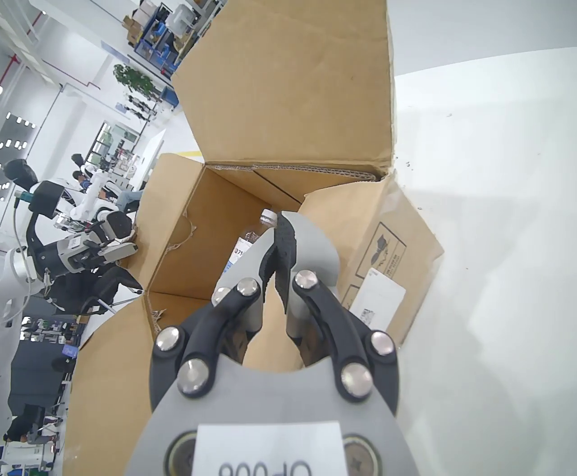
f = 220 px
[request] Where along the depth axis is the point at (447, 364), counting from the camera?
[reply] 16.8 centimetres
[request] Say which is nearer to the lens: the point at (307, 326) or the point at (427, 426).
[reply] The point at (307, 326)
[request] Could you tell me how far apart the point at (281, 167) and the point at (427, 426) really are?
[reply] 24.8 centimetres
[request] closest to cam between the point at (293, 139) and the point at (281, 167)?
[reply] The point at (293, 139)
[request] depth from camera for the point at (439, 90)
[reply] 26.5 centimetres
